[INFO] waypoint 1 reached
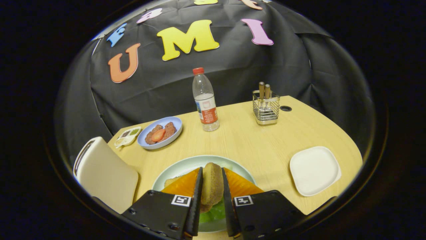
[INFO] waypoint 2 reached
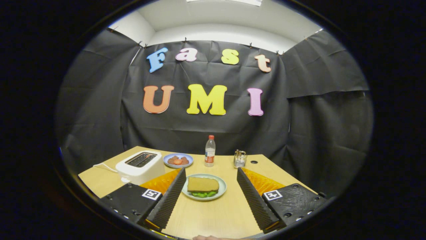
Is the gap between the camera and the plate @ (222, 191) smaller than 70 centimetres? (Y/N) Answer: Y
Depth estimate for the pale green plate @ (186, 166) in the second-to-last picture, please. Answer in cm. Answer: 22
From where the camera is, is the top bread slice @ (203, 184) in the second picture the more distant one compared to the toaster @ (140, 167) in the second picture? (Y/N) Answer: Y
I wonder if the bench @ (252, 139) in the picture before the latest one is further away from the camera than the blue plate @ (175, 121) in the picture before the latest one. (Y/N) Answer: N
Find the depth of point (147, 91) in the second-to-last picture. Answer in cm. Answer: 57
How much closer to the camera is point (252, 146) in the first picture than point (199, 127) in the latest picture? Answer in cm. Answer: 69
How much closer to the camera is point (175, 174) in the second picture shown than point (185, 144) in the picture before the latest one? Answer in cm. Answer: 21
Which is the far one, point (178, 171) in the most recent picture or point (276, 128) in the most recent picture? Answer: point (276, 128) in the most recent picture
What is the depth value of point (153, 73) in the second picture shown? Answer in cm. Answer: 87
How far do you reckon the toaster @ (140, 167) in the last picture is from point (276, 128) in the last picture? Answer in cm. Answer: 116
